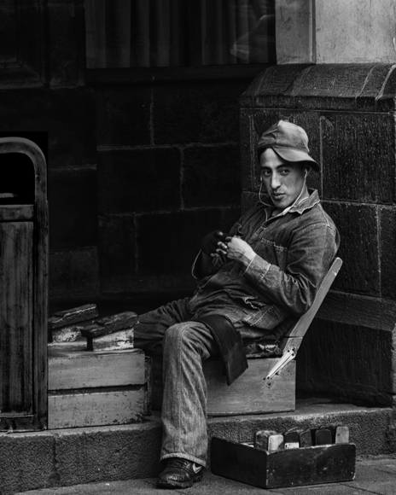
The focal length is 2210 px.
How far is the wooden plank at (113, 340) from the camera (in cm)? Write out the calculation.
Opposite edges: (86, 341), (133, 338)
Actual size ≈ 19.9 cm
Size in pixels = √((133 - 86)² + (341 - 338)²) = 47 px
Distance from the camera = focal length · actual size / size in pixels = 2210 · 19.9 / 47 = 935.7 cm
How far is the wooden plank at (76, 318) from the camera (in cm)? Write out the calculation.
Opposite edges: (48, 323), (97, 309)
Actual size ≈ 22.7 cm
Size in pixels = √((97 - 48)² + (323 - 309)²) = 51 px
Distance from the camera = focal length · actual size / size in pixels = 2210 · 22.7 / 51 = 983.7 cm
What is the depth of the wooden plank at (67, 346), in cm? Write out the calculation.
Opposite edges: (47, 350), (86, 344)
Actual size ≈ 17.1 cm
Size in pixels = √((86 - 47)² + (350 - 344)²) = 39 px
Distance from the camera = focal length · actual size / size in pixels = 2210 · 17.1 / 39 = 969.0 cm
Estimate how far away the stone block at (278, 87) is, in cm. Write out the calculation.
Opposite edges: (241, 105), (312, 64)
Actual size ≈ 40.1 cm
Size in pixels = √((312 - 241)² + (105 - 64)²) = 82 px
Distance from the camera = focal length · actual size / size in pixels = 2210 · 40.1 / 82 = 1080.7 cm
